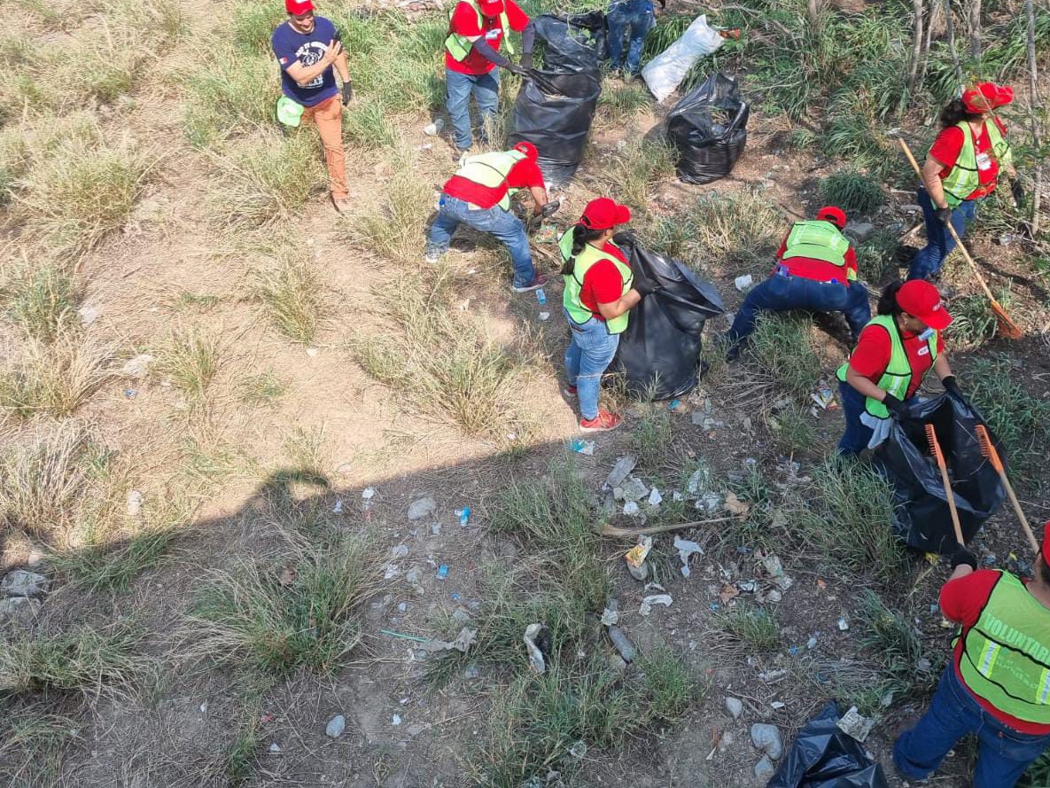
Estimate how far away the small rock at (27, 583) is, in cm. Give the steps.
Endpoints: (1, 583), (48, 585)
Physical size ≈ 20.5 cm
Size in pixels = sqrt((48 - 1)^2 + (585 - 583)^2) = 47 px
Focal length ≈ 850 px
Distance from the camera = focal length * physical size / size in pixels = 850 * 20.5 / 47 = 370.7 cm
